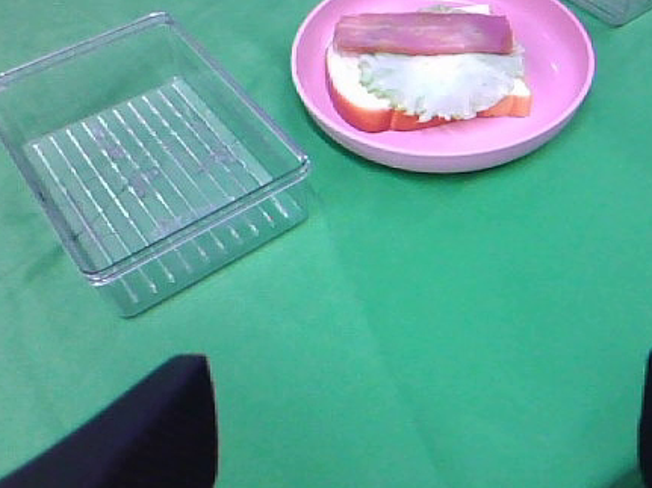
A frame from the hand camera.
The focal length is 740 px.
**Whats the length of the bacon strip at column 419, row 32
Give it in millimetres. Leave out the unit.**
126

